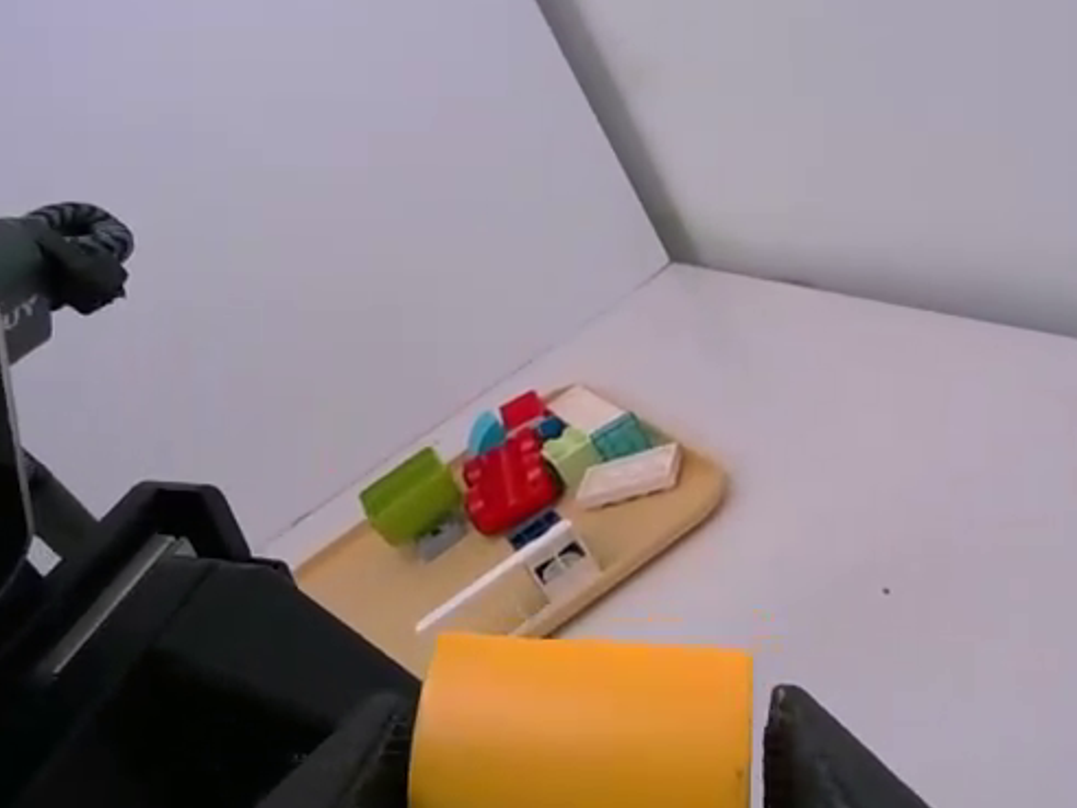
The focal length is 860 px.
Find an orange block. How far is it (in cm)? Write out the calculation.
Location: (583, 785)
Endpoints: (410, 786), (749, 786)
Apparent size = 749 - 410 = 339 px
Physical size ≈ 3.1 cm
Distance = focal length * physical size / apparent size = 860 * 3.1 / 339 = 7.9 cm
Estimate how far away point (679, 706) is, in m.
0.081
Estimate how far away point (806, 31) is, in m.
0.525
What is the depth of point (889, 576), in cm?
36.8
